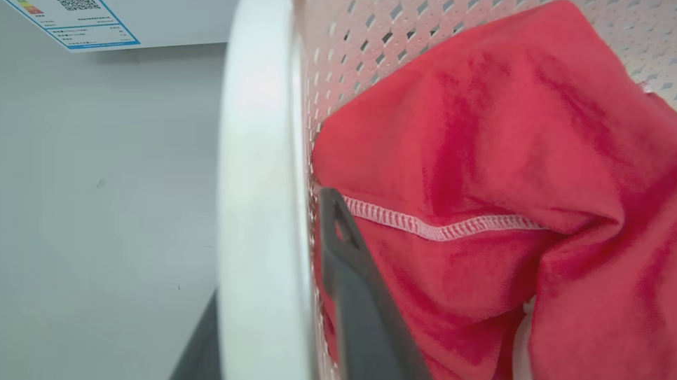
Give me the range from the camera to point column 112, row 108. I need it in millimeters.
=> 214 mm
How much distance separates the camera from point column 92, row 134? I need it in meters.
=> 0.210 m
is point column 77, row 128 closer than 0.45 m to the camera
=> yes
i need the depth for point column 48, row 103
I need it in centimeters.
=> 20.8 cm
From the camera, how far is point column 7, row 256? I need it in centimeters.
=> 19.0 cm
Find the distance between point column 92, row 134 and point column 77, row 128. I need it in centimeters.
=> 1.1 cm
